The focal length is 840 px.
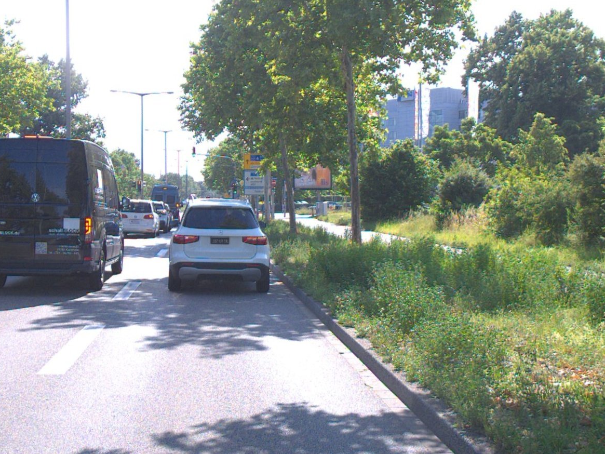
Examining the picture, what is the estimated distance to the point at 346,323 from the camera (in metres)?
10.2

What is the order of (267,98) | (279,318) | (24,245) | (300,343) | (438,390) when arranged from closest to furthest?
1. (438,390)
2. (300,343)
3. (279,318)
4. (24,245)
5. (267,98)

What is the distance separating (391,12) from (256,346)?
9665 millimetres

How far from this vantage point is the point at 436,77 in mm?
23433

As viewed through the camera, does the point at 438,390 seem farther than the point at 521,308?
No

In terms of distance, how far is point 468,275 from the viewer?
13.9 metres

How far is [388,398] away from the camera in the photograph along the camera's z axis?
7.00 m

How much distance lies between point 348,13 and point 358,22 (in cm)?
58

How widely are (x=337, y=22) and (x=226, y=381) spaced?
10694 mm

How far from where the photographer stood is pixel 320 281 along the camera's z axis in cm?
1446

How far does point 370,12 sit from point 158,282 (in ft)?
21.6

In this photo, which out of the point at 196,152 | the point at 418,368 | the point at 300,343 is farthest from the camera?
the point at 196,152

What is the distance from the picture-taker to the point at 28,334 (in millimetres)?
9730

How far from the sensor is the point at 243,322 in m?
11.2

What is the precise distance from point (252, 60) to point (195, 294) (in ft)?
62.0

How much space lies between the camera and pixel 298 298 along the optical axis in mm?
14180

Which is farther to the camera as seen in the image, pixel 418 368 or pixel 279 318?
pixel 279 318

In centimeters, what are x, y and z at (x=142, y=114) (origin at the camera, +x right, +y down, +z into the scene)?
(-1336, -891, 6886)

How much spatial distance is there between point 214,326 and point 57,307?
119 inches

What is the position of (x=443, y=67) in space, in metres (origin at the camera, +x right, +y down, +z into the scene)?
(3.71, -4.00, 22.38)

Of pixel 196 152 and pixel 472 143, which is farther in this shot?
pixel 196 152

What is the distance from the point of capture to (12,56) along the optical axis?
48.8 meters

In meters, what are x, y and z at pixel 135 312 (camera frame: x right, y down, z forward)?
(-2.38, 1.17, 11.89)
